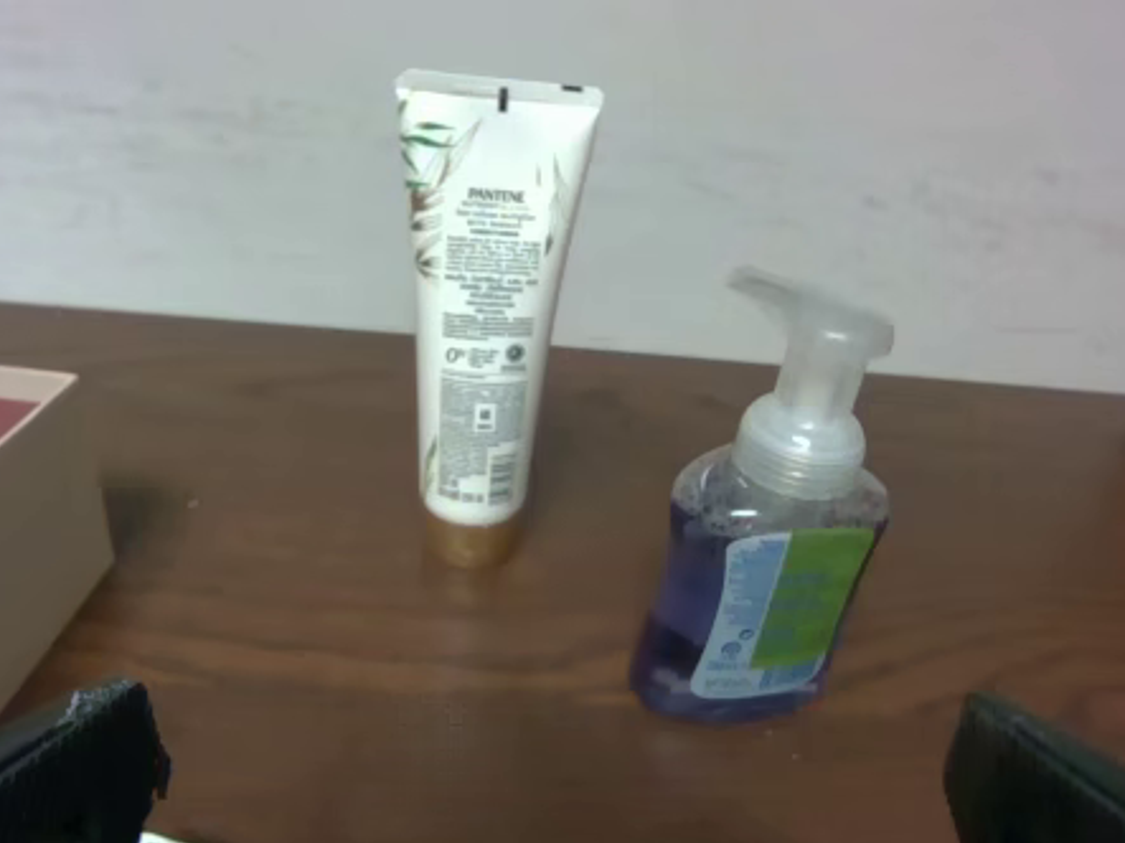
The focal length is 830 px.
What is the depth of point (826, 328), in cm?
26.0
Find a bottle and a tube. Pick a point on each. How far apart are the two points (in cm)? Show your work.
Bottle: at (778, 496), depth ≈ 27.2 cm
Tube: at (493, 130), depth ≈ 30.4 cm
Offset across the image ≈ 16.4 cm
Depth offset = 30.4 − 27.2 = 3.2 cm
Distance = √(offset across the image² + depth offset²) = √(16.4² + 3.2²) = 16.7 cm
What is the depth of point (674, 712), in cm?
32.0
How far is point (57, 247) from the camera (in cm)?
57.2
